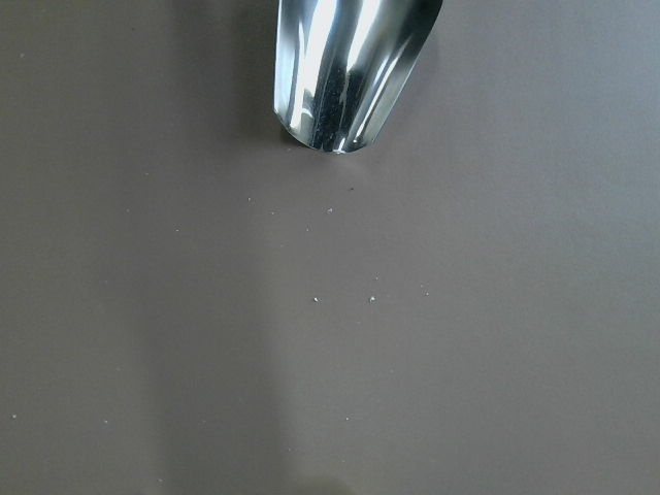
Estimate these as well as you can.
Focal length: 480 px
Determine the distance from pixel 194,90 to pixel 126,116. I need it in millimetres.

50

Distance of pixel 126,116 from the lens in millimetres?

323

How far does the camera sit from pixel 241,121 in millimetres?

323

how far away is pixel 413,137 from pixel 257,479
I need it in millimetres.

262

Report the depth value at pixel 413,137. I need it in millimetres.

323

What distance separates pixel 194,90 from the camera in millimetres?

322

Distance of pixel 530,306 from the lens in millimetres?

330

